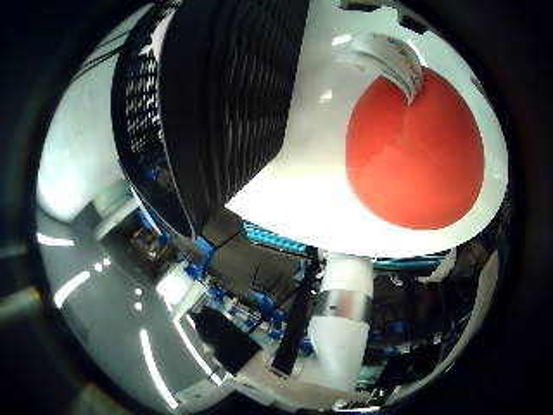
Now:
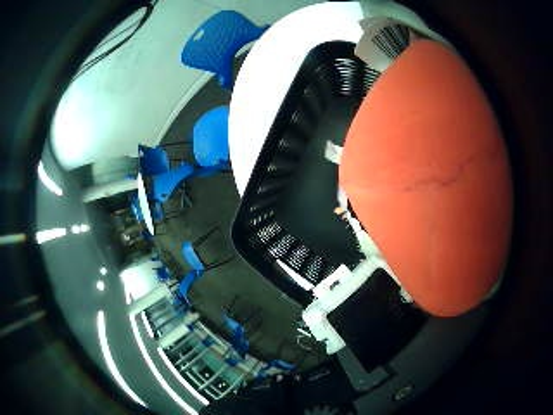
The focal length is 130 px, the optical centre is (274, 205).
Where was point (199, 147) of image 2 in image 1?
hidden
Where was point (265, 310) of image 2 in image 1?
[286, 275]
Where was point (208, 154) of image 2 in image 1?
hidden
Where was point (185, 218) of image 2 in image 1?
hidden
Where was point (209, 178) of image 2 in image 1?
hidden
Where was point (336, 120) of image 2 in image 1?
out of view
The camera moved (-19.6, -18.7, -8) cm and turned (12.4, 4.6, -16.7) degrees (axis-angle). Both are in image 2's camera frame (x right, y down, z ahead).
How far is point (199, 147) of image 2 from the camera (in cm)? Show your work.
In image 1: hidden, so can't triangulate
Depth by eye ≈ 87.9 cm
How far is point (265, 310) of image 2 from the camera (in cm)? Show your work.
In image 1: (286, 275)
Lens distortion: too large to triangulate
Depth by eye ≈ 177.5 cm
